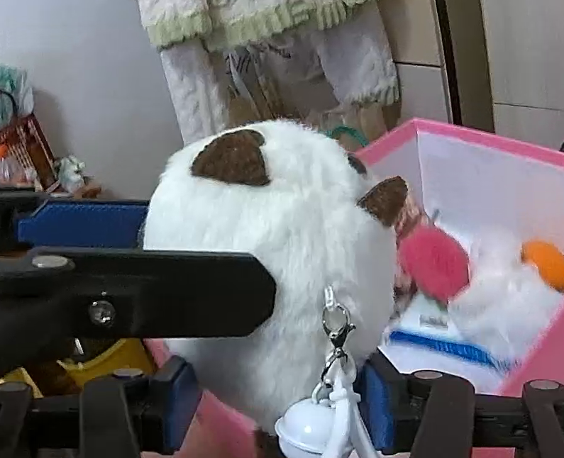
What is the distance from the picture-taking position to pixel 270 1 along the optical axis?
0.98 metres

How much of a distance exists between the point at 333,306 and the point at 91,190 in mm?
1155

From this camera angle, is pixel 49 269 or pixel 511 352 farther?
pixel 511 352

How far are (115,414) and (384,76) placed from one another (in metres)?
1.29

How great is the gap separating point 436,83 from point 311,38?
1.076ft

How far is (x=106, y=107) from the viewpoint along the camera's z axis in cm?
148.3

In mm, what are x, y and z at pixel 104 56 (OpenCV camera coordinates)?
(-515, -506, 1428)

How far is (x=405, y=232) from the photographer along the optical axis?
0.40m

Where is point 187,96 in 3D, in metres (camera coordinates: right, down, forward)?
(-0.194, -0.273, 1.059)

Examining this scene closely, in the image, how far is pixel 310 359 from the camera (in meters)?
0.12

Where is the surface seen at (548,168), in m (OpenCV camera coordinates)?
(0.193, -0.044, 0.347)

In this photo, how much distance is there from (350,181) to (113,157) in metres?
1.52

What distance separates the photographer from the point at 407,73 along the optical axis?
50.52 inches

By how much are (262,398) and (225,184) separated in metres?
0.05

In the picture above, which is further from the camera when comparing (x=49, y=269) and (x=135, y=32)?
(x=135, y=32)

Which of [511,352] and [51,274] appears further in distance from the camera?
[511,352]

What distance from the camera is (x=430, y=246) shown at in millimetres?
363

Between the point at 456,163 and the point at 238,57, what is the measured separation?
1260 mm

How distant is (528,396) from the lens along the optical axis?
0.280 ft

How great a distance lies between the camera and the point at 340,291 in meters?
0.12

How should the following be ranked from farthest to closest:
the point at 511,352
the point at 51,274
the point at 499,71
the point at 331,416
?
the point at 499,71 > the point at 511,352 > the point at 331,416 > the point at 51,274

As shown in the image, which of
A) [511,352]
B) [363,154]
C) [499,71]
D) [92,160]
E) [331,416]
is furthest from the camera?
[92,160]

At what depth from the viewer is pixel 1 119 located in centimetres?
120.1
